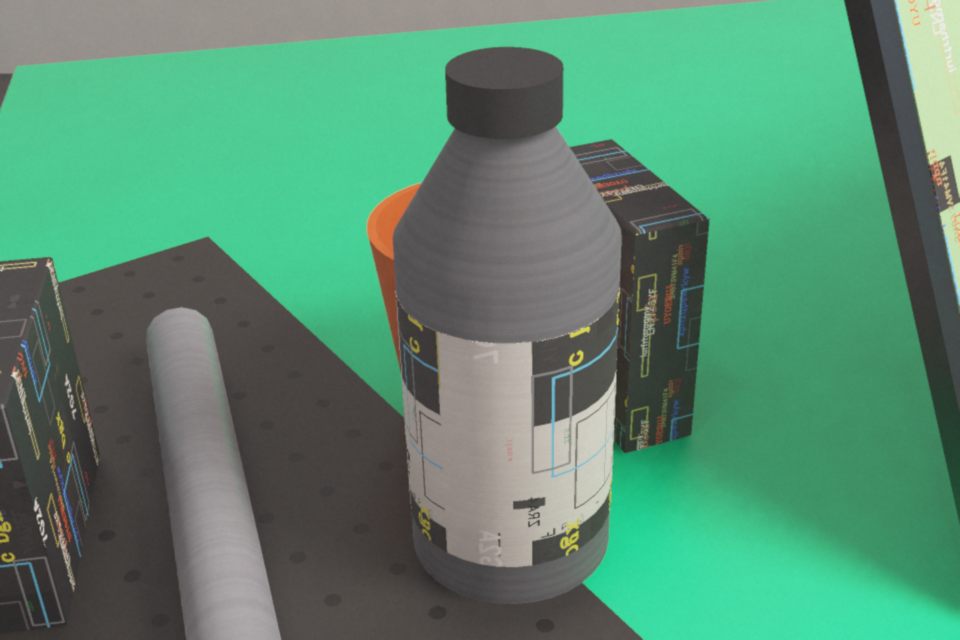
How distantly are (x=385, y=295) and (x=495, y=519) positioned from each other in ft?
0.31

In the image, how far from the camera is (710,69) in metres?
0.74

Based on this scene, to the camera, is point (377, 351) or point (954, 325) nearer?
point (954, 325)

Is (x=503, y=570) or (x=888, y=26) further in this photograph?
(x=503, y=570)

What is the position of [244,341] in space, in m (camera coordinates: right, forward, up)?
(-0.094, 0.491, -0.009)

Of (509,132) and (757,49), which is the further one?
(757,49)

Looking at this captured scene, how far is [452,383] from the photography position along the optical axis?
1.074ft

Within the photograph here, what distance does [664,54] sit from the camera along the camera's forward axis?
0.76 metres

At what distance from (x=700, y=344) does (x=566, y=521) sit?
0.15m

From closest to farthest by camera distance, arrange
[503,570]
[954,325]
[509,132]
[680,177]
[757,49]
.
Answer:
1. [509,132]
2. [954,325]
3. [503,570]
4. [680,177]
5. [757,49]

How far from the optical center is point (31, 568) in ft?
1.14

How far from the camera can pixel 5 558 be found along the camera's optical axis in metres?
0.34

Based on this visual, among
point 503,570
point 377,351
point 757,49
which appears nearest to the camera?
point 503,570

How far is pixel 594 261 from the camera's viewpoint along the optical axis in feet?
1.03

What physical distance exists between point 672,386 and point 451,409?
11.4cm

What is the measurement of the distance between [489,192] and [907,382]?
0.743 feet

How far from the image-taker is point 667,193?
40.3cm

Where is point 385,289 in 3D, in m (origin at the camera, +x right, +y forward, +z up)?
(-0.031, 0.404, 0.010)

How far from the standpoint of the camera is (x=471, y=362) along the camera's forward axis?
0.32 m

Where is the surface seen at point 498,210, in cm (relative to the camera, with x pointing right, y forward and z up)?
(0.5, 30.7, 2.7)

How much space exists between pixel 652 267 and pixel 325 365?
14.7 cm

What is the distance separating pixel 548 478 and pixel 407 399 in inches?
1.81

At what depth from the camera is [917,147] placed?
0.32 metres
